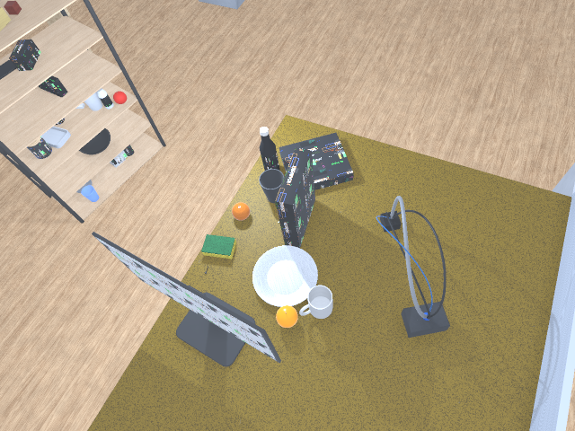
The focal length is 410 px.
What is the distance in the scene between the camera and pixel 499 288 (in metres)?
1.300

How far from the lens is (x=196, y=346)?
1291mm

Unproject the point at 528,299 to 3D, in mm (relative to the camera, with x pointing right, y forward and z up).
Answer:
(745, 1274, -260)

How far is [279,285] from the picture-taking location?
1.373 m

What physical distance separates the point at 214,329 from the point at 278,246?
34.7 centimetres

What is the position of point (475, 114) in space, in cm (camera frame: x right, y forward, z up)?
(111.8, 245.0, 60.1)

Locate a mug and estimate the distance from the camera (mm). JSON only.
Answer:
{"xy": [318, 300], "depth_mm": 1334}

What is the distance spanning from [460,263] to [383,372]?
44.2 cm

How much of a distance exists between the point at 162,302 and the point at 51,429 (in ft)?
2.261

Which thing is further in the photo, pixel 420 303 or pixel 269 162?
pixel 269 162

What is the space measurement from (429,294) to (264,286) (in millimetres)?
530

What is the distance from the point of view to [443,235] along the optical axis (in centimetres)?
141.1

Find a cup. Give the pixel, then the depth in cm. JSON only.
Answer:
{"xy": [271, 181], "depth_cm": 153.6}

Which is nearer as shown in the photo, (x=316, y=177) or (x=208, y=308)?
(x=208, y=308)

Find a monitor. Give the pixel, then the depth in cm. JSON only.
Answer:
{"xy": [193, 323], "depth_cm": 132.8}

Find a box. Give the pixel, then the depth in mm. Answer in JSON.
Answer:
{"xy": [296, 197], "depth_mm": 1225}

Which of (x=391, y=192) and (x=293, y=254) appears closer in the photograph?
(x=293, y=254)

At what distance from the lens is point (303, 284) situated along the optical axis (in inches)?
53.77

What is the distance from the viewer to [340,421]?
1154 mm

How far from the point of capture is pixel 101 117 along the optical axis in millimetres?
2182

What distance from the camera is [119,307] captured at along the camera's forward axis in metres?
2.045
